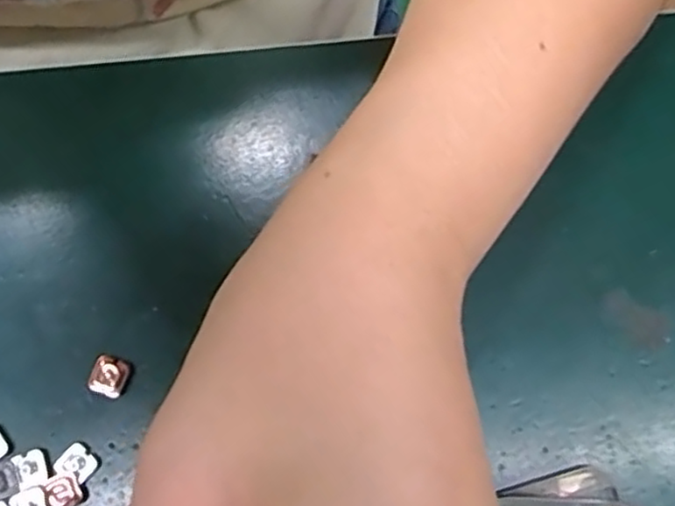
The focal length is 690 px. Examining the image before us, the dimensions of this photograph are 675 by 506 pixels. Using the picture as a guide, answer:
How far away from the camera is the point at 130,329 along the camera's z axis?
0.695 ft

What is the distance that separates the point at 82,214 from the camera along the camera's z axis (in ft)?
0.728

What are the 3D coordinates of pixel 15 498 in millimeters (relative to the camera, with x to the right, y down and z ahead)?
(-92, 70, 197)

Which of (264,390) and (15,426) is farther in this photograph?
(15,426)

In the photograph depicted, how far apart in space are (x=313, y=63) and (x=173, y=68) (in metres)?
0.047

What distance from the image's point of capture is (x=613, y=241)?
0.214 meters

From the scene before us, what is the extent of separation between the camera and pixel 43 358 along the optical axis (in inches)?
8.15

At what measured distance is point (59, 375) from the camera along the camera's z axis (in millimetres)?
206

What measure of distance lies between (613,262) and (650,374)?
3.5 centimetres

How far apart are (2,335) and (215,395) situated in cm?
12.0

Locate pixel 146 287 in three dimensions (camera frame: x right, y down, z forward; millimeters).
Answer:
(-61, 11, 218)

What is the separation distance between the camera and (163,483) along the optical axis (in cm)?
12.0

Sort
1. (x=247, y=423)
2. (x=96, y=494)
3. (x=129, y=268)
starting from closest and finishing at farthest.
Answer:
(x=247, y=423)
(x=96, y=494)
(x=129, y=268)

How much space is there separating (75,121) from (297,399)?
0.154m

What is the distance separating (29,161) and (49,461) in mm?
95

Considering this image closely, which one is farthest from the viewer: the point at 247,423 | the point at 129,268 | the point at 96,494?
the point at 129,268

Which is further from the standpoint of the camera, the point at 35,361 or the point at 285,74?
the point at 285,74

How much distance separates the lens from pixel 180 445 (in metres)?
0.120

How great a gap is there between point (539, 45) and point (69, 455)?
17.0 cm

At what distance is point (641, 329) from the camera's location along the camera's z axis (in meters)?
0.210

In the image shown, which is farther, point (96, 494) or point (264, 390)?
point (96, 494)

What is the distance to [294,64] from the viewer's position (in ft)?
0.764

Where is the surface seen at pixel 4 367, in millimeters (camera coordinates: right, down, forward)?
(-101, 34, 208)
